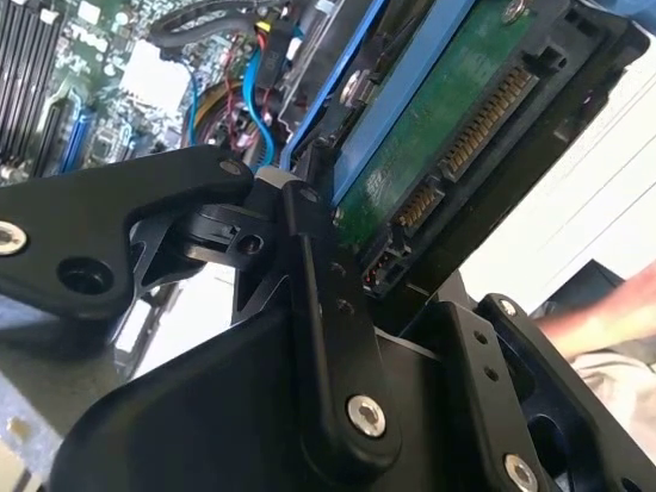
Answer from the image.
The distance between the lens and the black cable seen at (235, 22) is 17.8 centimeters.
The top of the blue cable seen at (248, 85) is 10.8 centimeters above the table.
